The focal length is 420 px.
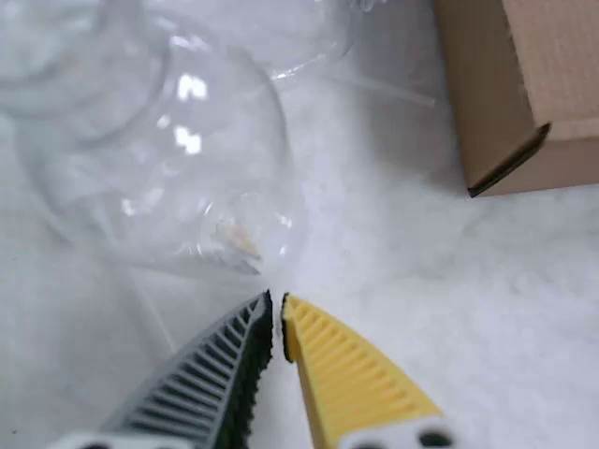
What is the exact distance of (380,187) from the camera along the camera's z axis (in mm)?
148

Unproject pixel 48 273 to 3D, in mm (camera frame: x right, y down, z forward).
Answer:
(-87, 18, 152)

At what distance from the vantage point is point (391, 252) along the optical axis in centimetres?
14.8

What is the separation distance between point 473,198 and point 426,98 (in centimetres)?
4.0

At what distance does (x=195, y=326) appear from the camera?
0.488ft

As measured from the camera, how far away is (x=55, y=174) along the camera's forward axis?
15.0cm

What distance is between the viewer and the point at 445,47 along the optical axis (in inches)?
6.25

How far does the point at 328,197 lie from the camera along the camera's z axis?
148 mm

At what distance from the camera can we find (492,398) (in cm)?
14.0

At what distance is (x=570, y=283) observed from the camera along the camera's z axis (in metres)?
0.145

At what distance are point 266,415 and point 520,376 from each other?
0.086 metres

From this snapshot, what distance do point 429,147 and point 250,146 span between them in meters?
0.064

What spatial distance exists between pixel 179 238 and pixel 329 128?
6.6 cm

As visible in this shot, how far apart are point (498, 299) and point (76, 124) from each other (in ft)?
0.521

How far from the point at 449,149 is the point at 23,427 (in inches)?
7.05

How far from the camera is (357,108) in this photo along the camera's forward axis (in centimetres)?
15.4

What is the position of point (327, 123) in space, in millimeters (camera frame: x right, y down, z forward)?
(13, -35, 152)

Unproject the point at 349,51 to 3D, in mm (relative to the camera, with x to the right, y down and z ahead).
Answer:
(21, -61, 152)
